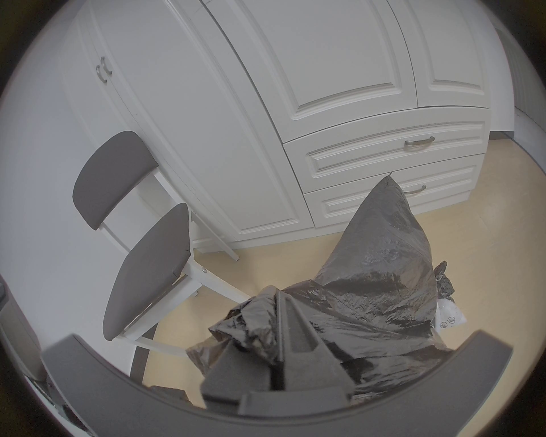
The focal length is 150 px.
| the spot at pixel (234, 212) camera depth | 0.609m |
| the spot at pixel (384, 112) depth from viewpoint | 0.267m |
| the spot at pixel (172, 266) distance to camera | 0.231m |
| the spot at pixel (257, 262) vs the spot at pixel (327, 117) nearer | the spot at pixel (327, 117) |
| shallower of the spot at pixel (382, 124) and the spot at pixel (383, 174) | the spot at pixel (382, 124) |
